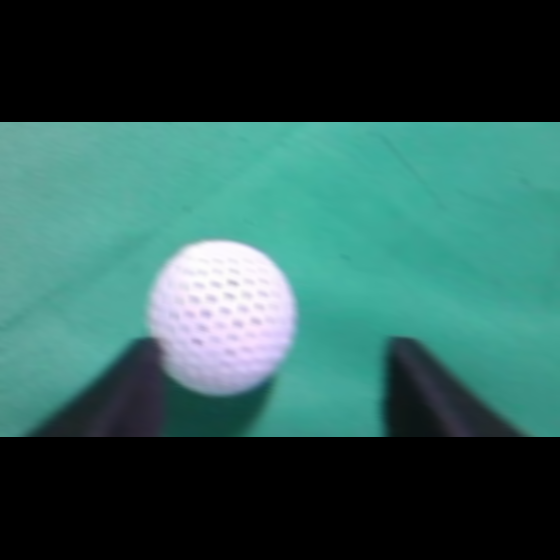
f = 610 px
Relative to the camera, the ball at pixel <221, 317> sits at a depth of six inches.
